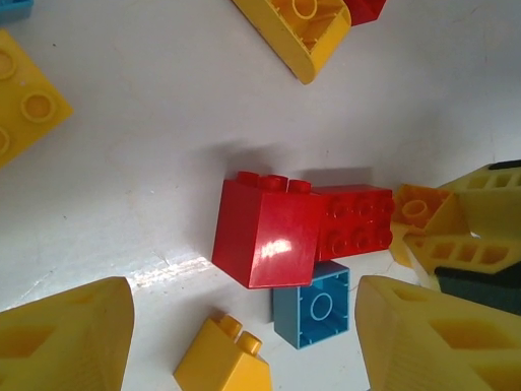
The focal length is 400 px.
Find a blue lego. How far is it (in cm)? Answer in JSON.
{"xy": [313, 305], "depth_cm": 18.3}
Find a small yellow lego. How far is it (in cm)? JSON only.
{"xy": [221, 365], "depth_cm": 15.7}
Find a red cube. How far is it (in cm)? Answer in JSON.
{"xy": [267, 225], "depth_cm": 15.4}
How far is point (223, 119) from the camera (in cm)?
17.6
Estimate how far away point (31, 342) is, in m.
0.073
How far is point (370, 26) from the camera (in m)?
0.216
